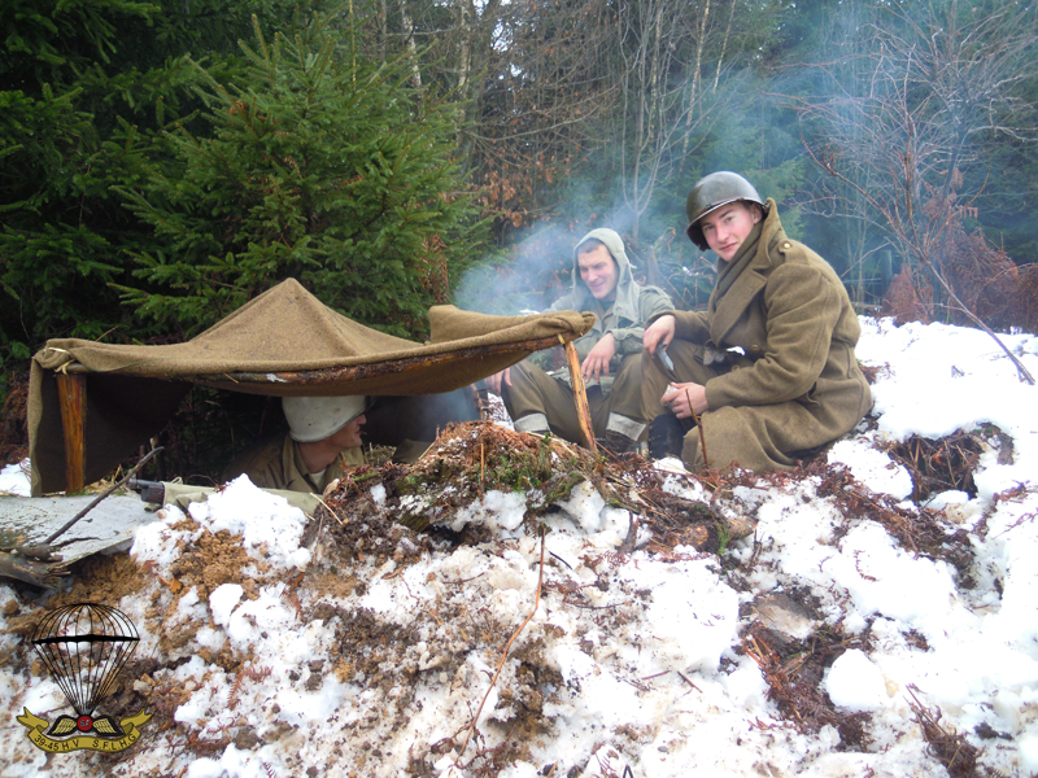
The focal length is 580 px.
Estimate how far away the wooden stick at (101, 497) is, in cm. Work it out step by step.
Edges: (46, 544), (161, 447)
Physical size ≈ 44.2 cm
Apparent size = √((161 - 46)² + (544 - 447)²) = 150 px
Distance = focal length × physical size / apparent size = 580 × 44.2 / 150 = 170.9 cm
